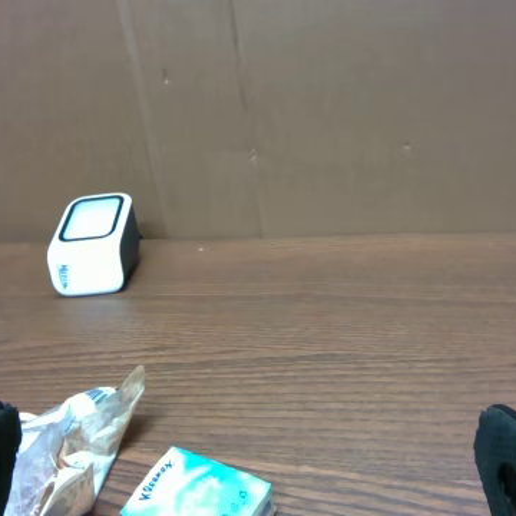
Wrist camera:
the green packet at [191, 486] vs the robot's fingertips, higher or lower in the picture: lower
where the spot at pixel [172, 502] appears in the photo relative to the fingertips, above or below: below
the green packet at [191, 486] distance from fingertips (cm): 19.9
